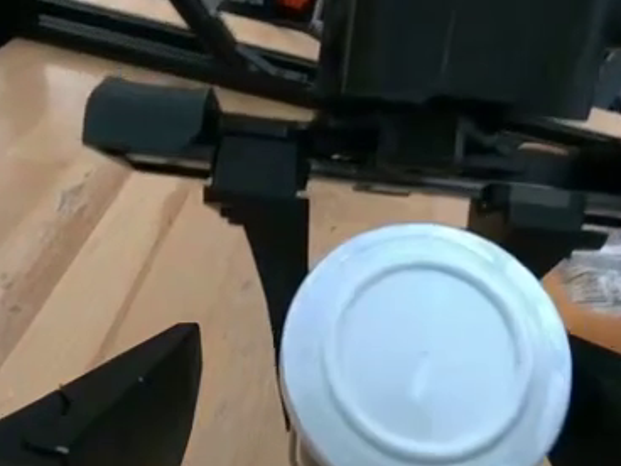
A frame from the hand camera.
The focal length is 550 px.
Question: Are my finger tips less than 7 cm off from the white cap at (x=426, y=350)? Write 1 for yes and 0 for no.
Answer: 1

